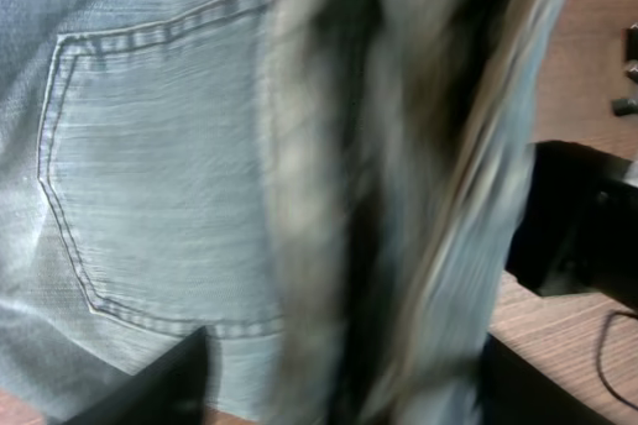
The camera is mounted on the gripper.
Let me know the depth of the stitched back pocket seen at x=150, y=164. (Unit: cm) About 19.8 cm
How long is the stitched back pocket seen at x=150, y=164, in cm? About 15.5 cm
